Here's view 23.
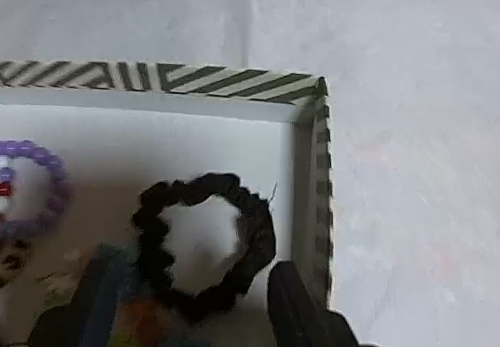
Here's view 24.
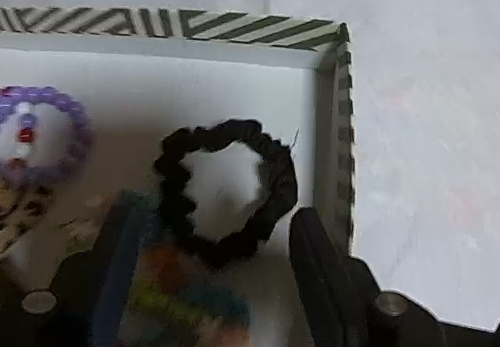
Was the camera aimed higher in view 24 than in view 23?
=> No.
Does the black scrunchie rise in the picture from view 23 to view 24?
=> Yes.
